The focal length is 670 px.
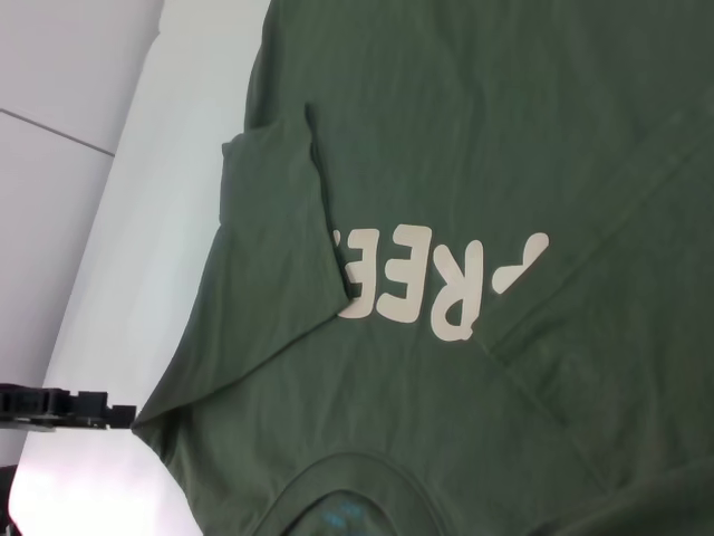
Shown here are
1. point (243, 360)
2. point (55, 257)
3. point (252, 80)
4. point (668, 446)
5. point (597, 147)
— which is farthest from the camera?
point (55, 257)

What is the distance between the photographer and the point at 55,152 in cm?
81.5

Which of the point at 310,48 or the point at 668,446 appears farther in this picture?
the point at 310,48

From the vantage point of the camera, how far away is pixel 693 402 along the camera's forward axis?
0.240 meters

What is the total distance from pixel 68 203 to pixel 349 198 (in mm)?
532

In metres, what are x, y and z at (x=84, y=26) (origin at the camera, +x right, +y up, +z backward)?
(-0.337, 0.295, -0.824)

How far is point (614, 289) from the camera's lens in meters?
0.274

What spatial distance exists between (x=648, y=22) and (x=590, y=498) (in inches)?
8.09

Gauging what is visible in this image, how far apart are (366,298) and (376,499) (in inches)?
4.38

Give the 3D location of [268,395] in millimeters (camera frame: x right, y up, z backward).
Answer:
(-62, -81, -439)

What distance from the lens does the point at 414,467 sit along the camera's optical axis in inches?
12.93

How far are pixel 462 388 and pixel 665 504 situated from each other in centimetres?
10.5

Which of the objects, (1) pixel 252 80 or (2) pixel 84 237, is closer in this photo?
(1) pixel 252 80

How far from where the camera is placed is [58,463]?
2.294ft

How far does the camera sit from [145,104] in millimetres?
807

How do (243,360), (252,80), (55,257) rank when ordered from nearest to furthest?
1. (243,360)
2. (252,80)
3. (55,257)

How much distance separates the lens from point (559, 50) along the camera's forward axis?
13.31 inches

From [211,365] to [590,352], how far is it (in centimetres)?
30.1

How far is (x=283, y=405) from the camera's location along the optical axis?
16.65 inches

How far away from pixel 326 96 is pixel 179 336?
241 millimetres

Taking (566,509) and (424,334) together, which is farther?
(424,334)

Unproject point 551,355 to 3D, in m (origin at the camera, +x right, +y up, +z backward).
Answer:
(0.080, -0.036, -0.288)

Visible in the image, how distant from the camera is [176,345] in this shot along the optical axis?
579 mm
